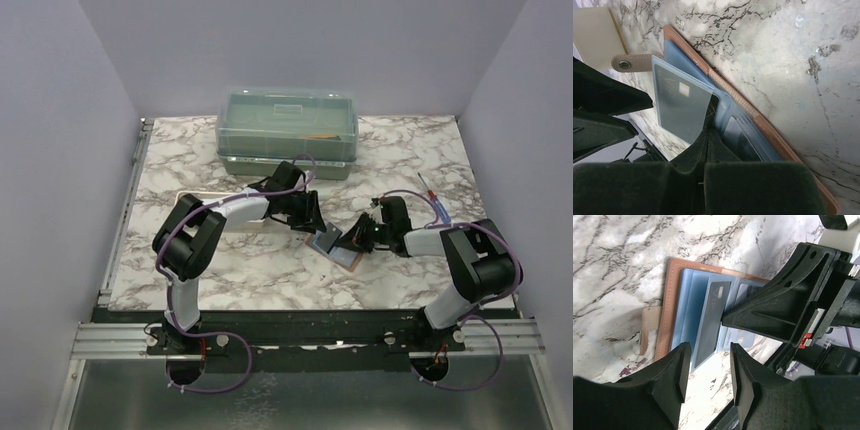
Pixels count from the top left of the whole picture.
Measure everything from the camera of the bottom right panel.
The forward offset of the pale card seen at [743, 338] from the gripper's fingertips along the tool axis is 0.059 meters.
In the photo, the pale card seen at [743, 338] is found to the right of the gripper.
